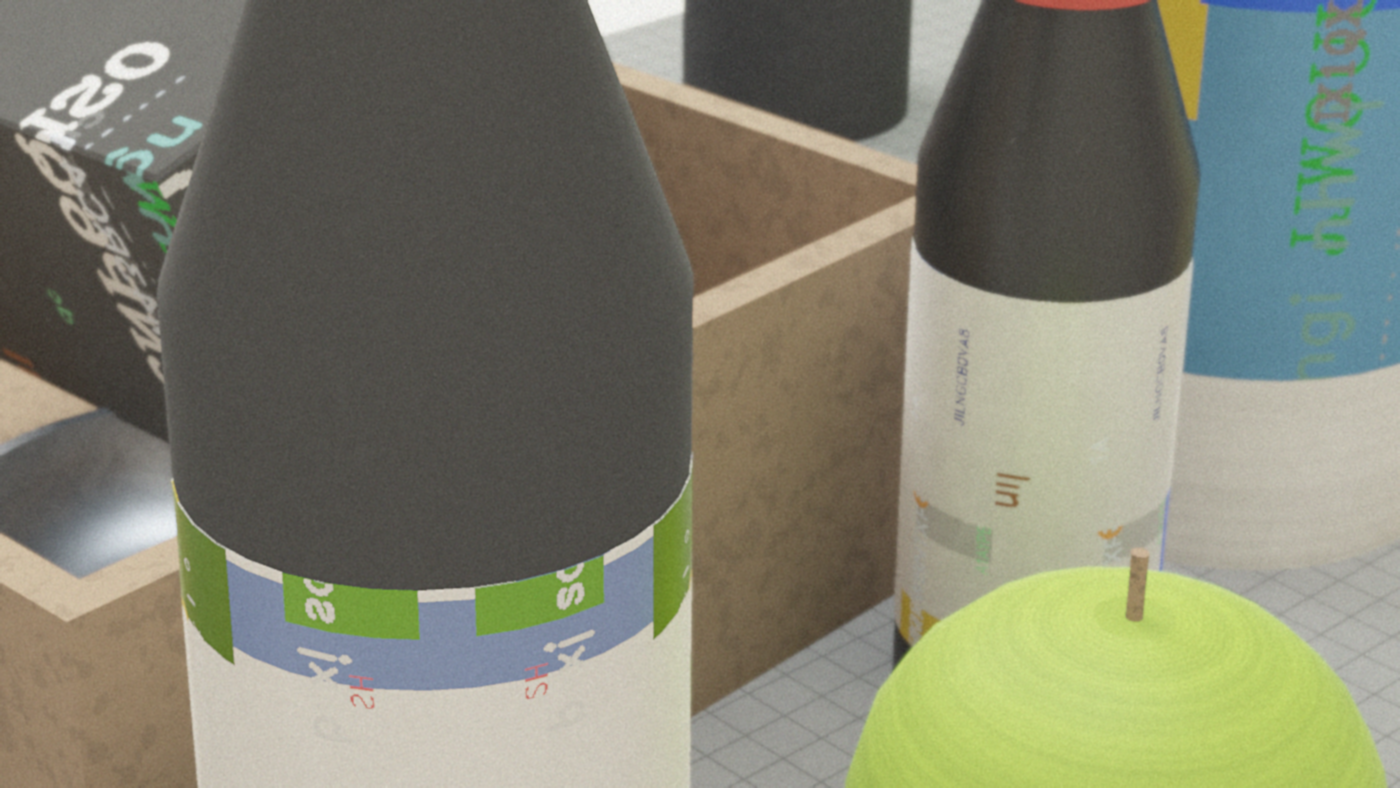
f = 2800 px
Work out how much farther pixel (1017, 272) lies from the camera than pixel (334, 315) does. Reply in plain English. -> Approximately 5.7 inches.
Between pixel (811, 761) and pixel (1271, 637), which is at greater depth? Reply in plain English. -> That would be pixel (811, 761).
Is pixel (357, 349) more in the foreground than pixel (1169, 327)? (yes/no) -> yes
I want to know how far pixel (698, 333) is from the camera. Reply in plain English. -> The depth is 17.7 inches.
